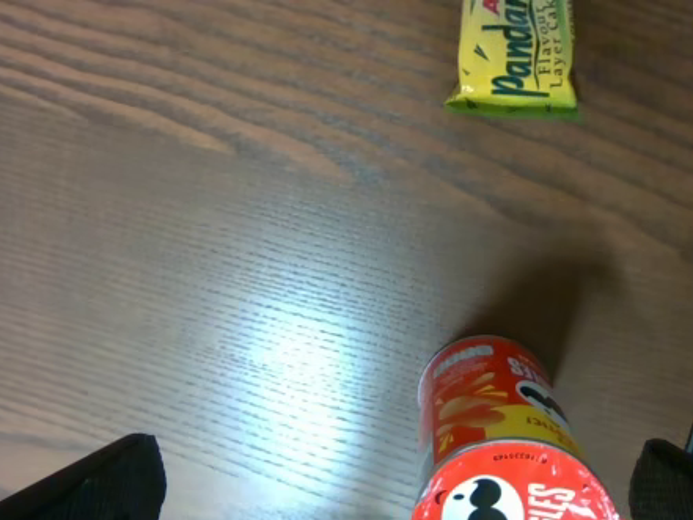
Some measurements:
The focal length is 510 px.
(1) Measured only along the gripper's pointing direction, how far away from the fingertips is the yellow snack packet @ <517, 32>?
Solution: 156 mm
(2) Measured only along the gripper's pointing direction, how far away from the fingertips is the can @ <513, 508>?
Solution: 52 mm
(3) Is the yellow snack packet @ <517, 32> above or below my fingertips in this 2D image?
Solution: above
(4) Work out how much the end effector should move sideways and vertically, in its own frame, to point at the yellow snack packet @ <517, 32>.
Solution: 50 mm right, 73 mm up
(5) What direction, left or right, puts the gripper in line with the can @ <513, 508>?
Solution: right
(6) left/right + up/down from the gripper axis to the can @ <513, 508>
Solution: 42 mm right, 74 mm down
